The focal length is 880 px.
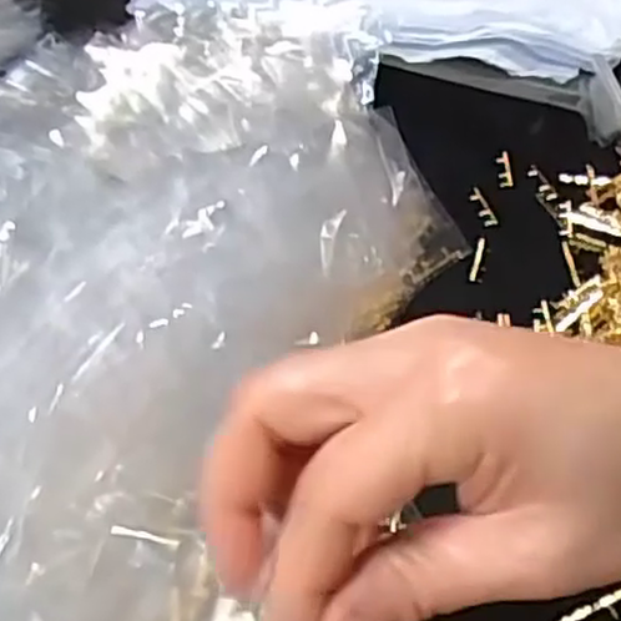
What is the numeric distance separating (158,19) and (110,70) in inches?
2.93

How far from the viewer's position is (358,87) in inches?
22.07

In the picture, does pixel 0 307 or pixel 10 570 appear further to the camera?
pixel 0 307

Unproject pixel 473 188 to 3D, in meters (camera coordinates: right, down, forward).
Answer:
(0.091, -0.068, 0.484)

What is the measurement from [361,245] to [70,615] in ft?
0.644

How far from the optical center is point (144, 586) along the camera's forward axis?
31.0 cm

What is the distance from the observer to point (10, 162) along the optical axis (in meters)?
0.429

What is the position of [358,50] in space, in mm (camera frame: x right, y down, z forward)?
(32, -171, 566)

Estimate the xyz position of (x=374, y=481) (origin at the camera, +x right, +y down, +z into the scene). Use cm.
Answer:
(1.4, 3.7, 19.4)

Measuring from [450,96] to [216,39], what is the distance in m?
0.156

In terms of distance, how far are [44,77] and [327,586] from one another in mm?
400

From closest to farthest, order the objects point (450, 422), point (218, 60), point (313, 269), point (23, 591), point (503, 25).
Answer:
point (450, 422) < point (23, 591) < point (313, 269) < point (218, 60) < point (503, 25)

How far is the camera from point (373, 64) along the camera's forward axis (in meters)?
0.570

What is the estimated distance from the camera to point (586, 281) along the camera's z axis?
1.400 ft

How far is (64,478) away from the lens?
12.35 inches

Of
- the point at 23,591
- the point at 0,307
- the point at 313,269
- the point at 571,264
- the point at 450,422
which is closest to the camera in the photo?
the point at 450,422

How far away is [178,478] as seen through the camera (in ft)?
1.090

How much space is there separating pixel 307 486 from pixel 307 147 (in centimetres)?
26.1

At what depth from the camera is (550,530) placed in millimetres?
197

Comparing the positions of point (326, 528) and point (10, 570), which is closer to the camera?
point (326, 528)

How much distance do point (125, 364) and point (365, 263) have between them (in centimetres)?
12.6

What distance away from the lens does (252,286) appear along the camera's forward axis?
37.3 centimetres

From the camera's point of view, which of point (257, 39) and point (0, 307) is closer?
point (0, 307)
